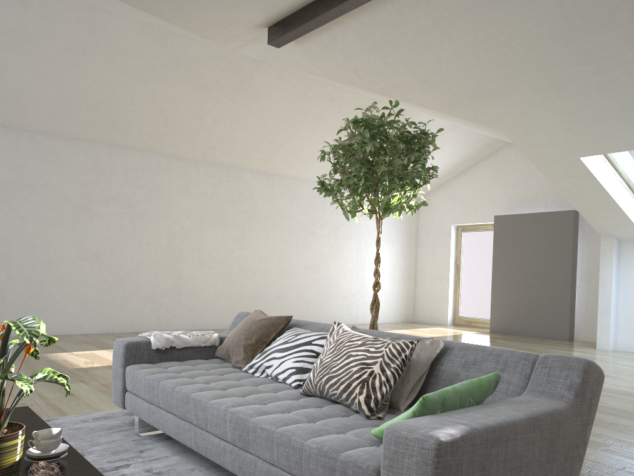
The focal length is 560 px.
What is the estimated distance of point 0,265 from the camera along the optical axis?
760 centimetres

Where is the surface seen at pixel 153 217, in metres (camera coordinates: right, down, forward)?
(-2.53, -0.31, 8.87)

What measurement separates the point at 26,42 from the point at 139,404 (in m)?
5.10

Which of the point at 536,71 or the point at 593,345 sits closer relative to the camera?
the point at 536,71

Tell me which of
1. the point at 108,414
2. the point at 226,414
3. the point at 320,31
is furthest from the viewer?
the point at 320,31

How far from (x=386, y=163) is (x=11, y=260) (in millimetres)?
6410

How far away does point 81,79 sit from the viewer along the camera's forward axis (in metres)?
7.16

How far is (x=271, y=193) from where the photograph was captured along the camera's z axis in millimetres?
10195

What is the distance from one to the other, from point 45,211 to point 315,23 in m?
4.67

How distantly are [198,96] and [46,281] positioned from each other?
3.29 meters

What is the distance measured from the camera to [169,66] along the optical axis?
721cm

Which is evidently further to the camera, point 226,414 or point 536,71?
point 536,71

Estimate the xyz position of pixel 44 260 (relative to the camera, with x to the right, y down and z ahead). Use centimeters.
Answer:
(-374, 33, 792)

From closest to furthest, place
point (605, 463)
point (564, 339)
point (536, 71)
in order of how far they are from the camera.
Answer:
point (605, 463) < point (536, 71) < point (564, 339)

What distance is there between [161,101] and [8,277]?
10.2 feet

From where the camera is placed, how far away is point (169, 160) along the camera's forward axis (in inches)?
357

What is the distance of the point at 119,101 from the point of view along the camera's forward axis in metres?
7.66

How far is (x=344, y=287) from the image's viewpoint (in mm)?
11168

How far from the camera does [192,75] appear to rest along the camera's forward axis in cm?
743

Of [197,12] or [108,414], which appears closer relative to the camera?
[108,414]

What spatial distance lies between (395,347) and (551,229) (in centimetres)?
828

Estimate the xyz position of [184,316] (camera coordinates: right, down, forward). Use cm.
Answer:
(-214, 128, 910)

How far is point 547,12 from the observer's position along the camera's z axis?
190 inches
